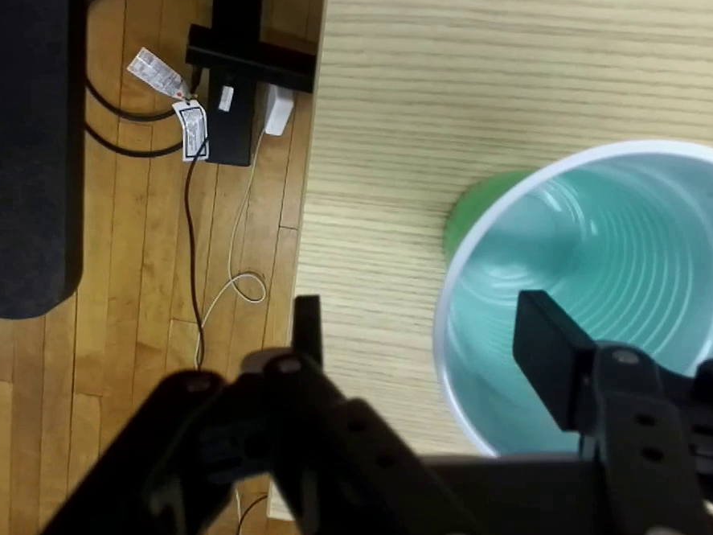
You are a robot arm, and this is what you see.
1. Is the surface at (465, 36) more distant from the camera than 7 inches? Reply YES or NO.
YES
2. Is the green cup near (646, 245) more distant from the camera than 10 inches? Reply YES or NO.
NO
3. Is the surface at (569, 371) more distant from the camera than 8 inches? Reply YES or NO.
NO
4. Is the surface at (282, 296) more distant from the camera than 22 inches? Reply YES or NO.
YES
